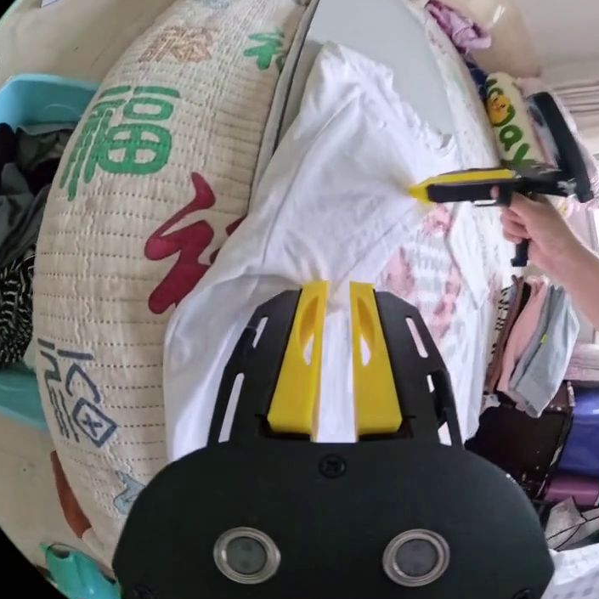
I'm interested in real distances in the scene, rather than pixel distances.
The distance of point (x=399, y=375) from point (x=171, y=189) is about 19 centimetres.
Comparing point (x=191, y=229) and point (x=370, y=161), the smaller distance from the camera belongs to point (x=191, y=229).
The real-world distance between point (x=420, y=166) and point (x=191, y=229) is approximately 35 centimetres.
